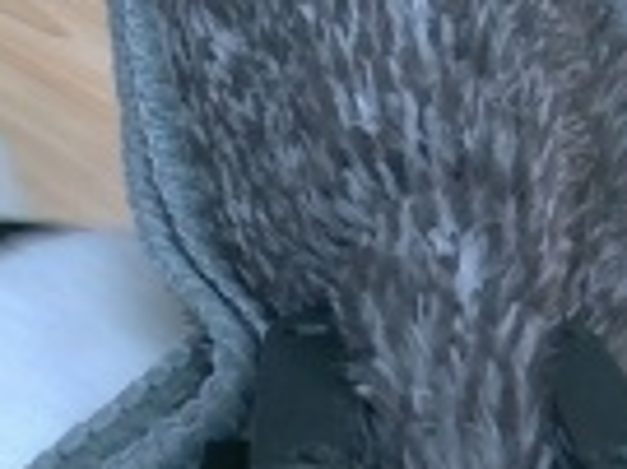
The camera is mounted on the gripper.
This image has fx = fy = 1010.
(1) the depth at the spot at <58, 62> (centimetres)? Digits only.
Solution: 30.9
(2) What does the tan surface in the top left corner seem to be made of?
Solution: It seems to be made of wood.
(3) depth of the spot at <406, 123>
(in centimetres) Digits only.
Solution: 9.7
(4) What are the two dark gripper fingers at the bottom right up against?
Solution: The fuzzy grey material
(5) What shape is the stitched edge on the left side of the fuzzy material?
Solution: A curved band
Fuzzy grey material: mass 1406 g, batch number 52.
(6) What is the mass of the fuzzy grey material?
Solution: The fuzzy grey material has a mass of 1406 g.
